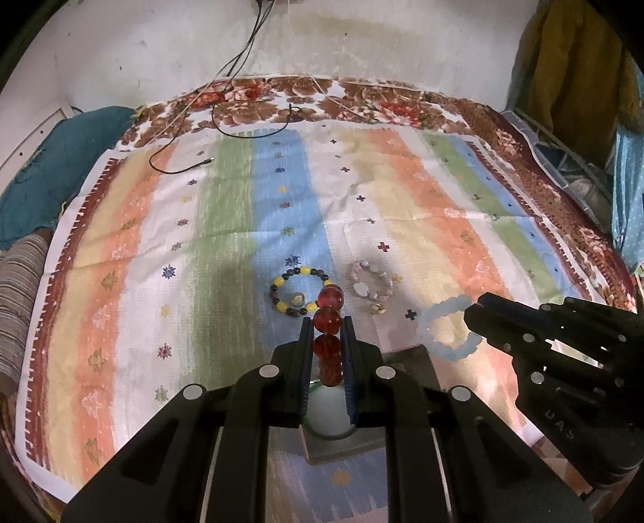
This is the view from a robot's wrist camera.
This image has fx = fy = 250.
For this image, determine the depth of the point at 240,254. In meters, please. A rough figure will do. 0.35 m
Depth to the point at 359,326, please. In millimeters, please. 305 mm
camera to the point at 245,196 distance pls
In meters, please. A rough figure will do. 0.42 m
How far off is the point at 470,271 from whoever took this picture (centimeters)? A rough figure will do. 37 cm
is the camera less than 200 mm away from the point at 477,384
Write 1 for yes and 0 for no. 0
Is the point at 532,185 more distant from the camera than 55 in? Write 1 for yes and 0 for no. 0
